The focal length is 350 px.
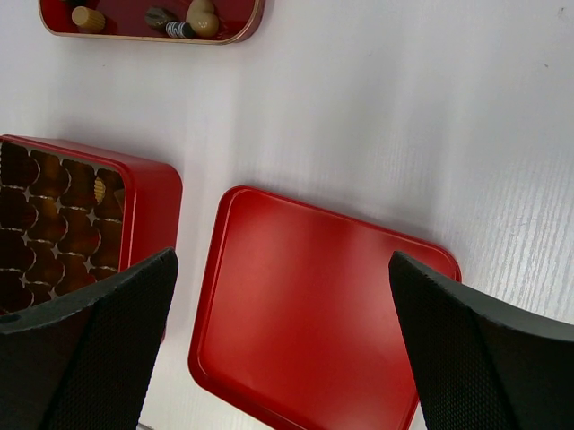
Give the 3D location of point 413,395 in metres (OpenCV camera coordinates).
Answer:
(0.088, 0.128, 0.247)

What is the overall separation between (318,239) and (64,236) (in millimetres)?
232

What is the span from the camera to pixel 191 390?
1.086ft

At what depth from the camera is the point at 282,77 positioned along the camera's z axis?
0.864ft

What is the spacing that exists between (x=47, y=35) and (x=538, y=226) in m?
0.468

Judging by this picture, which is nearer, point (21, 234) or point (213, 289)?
point (213, 289)

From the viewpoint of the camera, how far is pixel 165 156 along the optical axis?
0.314 metres

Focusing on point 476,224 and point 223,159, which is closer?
point 476,224

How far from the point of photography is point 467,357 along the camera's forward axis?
0.085 metres

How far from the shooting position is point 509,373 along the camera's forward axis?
0.069 metres

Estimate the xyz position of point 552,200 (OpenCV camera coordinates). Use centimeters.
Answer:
(15.6, -0.9, 20.5)

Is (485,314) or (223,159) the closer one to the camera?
(485,314)

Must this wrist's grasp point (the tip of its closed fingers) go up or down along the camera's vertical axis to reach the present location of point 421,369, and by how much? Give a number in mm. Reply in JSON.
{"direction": "down", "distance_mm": 32}

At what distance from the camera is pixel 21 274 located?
341 mm

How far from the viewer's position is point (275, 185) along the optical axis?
0.275 m

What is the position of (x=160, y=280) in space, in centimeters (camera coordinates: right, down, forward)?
(-4.8, 2.5, 13.0)

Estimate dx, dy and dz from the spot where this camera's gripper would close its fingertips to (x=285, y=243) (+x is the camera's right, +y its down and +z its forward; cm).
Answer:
(0.1, 0.4, 12.5)

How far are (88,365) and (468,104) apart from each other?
23.3cm

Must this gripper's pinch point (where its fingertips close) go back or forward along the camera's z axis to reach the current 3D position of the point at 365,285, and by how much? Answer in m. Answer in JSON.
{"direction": "forward", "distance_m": 0.103}

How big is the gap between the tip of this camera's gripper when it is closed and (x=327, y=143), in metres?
0.130

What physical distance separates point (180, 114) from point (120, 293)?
236 millimetres

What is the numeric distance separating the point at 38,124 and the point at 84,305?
15.29 inches

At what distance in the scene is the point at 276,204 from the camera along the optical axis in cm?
27.4

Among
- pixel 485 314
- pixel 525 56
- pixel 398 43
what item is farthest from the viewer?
pixel 398 43

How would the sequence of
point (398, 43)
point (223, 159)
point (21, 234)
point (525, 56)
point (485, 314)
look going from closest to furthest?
1. point (485, 314)
2. point (525, 56)
3. point (398, 43)
4. point (223, 159)
5. point (21, 234)

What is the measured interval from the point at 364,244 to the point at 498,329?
0.177 meters

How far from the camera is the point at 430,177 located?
23.0cm
